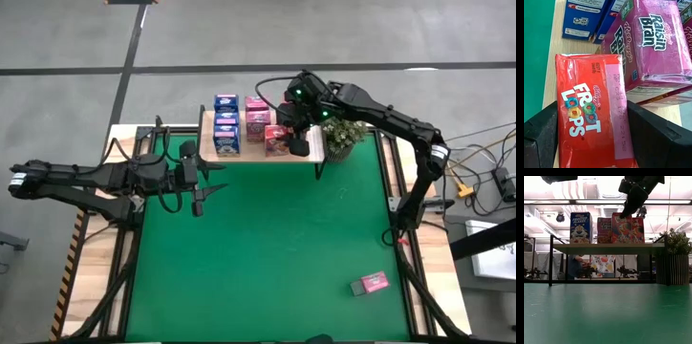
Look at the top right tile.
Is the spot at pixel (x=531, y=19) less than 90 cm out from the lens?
Yes.

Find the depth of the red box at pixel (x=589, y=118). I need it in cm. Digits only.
9.1

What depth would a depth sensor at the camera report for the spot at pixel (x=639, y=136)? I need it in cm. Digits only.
8.7

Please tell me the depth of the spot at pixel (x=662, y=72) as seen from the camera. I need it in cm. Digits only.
11.5

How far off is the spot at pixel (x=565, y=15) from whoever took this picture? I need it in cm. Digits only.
18.3

